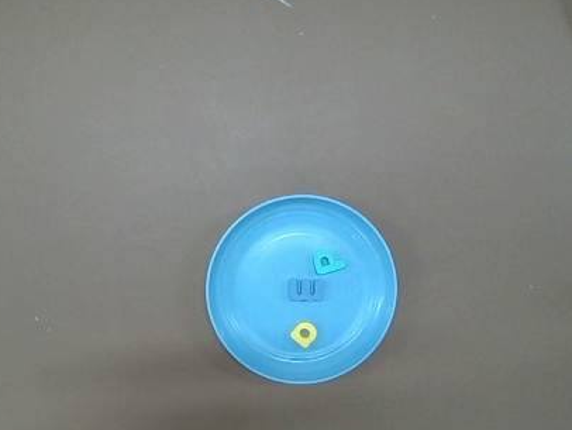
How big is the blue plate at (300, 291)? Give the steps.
Real size ≈ 19.6 cm
Edge pixels: (206, 289), (396, 289)
Size in pixels = 396 - 206 = 190 px
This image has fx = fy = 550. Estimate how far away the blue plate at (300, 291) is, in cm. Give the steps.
Distance from the camera = focal length × real size / size in pixels = 550 × 19.6 / 190 = 56.7 cm
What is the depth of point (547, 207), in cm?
57.7
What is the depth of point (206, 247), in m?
0.584
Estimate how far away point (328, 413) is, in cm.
59.8
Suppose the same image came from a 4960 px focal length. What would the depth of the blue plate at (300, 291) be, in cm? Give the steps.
Distance from the camera = focal length × real size / size in pixels = 4960 × 19.6 / 190 = 511.7 cm
